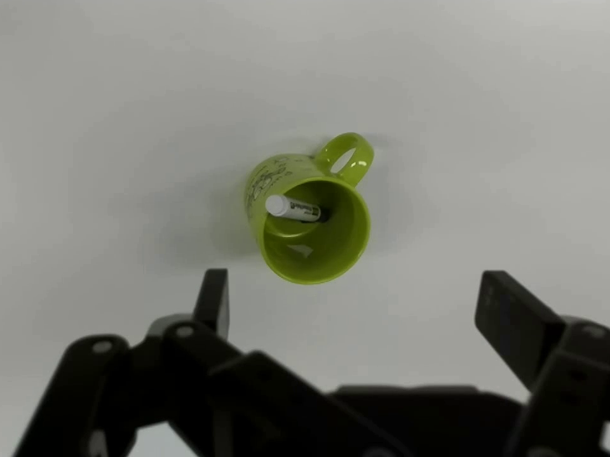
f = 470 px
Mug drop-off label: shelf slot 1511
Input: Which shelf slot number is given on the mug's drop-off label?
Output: The label gives shelf slot 1511.
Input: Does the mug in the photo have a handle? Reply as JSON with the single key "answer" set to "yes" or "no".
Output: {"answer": "yes"}
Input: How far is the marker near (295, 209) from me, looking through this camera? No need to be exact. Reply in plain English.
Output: I'd estimate 13 inches.
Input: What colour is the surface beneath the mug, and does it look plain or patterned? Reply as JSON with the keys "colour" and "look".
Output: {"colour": "white", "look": "plain"}
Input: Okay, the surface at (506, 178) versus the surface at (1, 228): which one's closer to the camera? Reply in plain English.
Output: It's the surface at (1, 228).
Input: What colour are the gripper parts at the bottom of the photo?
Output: The gripper parts are black.
